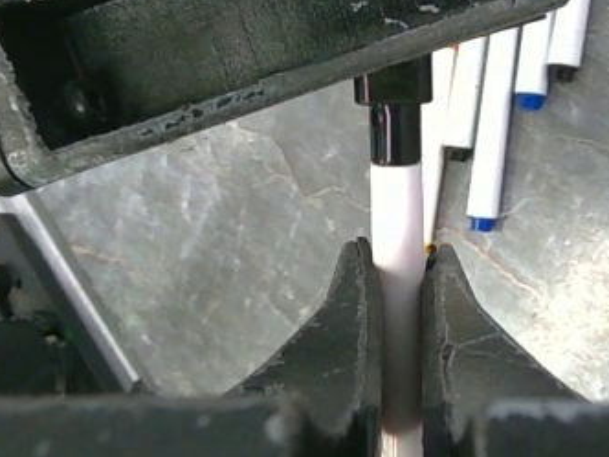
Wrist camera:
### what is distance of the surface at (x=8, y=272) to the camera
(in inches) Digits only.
16.7

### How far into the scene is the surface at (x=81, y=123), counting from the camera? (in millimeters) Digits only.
104

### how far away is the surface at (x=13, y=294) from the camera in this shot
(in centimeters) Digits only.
41.8

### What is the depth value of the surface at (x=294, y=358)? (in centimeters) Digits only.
9.0

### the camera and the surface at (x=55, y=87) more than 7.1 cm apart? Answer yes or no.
yes

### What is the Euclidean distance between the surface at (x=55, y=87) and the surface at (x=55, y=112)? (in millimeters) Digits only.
4

